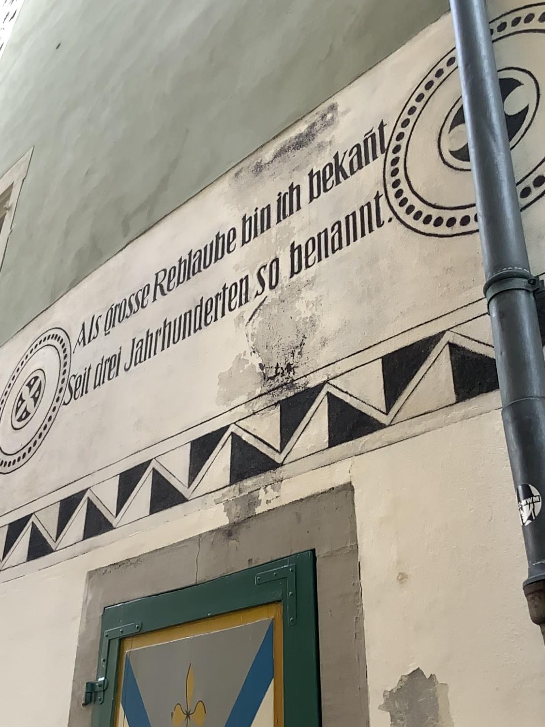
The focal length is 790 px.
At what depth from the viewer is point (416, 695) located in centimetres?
167

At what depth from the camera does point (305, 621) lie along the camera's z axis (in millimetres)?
1978

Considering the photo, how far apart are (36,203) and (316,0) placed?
2553 mm

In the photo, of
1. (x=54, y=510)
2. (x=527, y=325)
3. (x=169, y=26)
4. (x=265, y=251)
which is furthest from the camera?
(x=169, y=26)

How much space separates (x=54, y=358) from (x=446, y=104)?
7.02 feet

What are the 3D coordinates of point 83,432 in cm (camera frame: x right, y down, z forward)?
(-76, 28, 317)

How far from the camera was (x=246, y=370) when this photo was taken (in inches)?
99.5

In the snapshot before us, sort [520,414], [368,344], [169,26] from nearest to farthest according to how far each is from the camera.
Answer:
[520,414], [368,344], [169,26]

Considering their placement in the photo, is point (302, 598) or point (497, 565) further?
point (302, 598)

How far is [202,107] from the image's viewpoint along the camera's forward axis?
11.6ft

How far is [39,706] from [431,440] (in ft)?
5.66

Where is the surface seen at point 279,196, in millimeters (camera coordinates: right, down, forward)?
(26, -586, 2757)

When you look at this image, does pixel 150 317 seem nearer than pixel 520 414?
No

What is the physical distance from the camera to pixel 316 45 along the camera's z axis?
2.97 meters

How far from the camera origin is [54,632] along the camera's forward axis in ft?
9.21

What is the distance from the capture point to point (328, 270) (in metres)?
2.42

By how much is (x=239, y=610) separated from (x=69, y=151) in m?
3.60

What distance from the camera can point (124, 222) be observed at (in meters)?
3.60

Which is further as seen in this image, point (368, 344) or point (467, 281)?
point (368, 344)

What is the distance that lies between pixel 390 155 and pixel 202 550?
4.36ft

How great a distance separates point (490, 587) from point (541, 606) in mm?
248

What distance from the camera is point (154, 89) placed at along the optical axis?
416 cm

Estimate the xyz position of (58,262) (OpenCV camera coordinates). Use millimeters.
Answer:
(-1122, -527, 4133)
